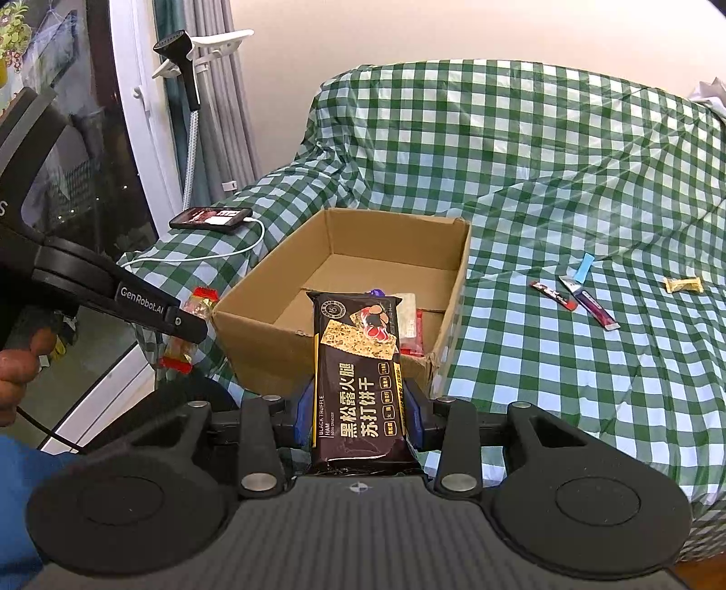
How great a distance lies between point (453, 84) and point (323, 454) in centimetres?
84.3

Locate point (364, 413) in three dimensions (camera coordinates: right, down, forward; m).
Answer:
(0.002, 0.041, 0.122)

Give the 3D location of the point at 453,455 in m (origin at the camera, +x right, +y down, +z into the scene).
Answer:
(0.020, 0.033, 0.066)

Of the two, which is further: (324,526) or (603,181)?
(603,181)

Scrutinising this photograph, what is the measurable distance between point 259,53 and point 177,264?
3.098 ft

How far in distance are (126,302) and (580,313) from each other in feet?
2.01

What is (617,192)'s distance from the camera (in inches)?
22.71

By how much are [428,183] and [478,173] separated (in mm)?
127

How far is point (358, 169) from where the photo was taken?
830 mm

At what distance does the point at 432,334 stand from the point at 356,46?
2.886ft

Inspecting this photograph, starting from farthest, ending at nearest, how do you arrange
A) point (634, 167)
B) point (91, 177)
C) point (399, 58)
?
point (91, 177) > point (399, 58) > point (634, 167)

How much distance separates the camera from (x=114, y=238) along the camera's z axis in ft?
3.59

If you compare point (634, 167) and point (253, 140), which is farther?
point (253, 140)

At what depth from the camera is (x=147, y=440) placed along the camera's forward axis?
2.72 inches

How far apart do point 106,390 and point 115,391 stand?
0.136ft

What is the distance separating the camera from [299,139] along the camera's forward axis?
3.529 ft

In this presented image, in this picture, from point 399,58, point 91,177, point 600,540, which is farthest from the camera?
point 91,177

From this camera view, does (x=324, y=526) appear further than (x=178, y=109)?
No

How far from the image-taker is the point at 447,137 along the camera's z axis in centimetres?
73.0

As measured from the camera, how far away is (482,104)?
66.7 centimetres

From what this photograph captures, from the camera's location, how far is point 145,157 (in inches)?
38.11

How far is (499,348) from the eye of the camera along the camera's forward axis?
46.5cm

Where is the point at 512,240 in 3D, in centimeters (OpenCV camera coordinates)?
(33.0, -13.6, 67.7)
